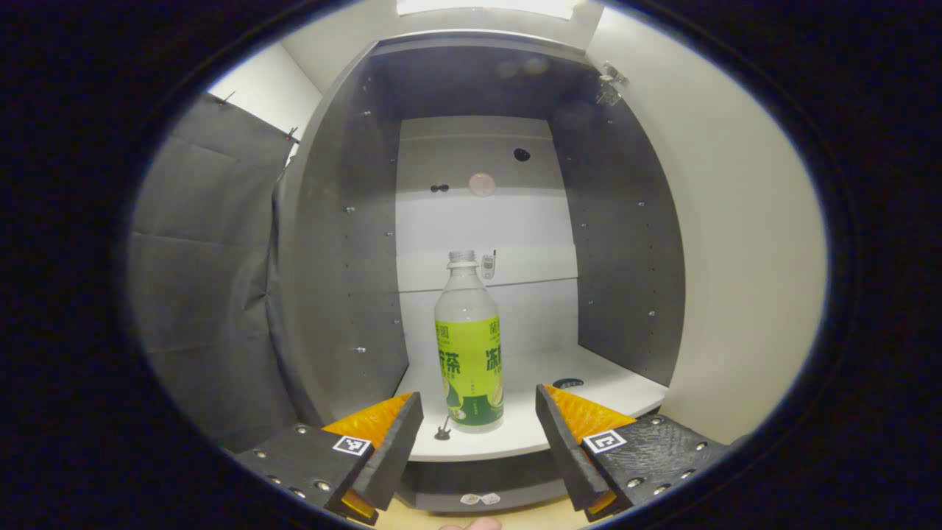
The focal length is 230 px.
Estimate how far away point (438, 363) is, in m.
0.43
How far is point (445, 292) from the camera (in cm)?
22.2
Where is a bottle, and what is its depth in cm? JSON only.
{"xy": [466, 308], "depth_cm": 20.5}
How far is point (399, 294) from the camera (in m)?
0.43
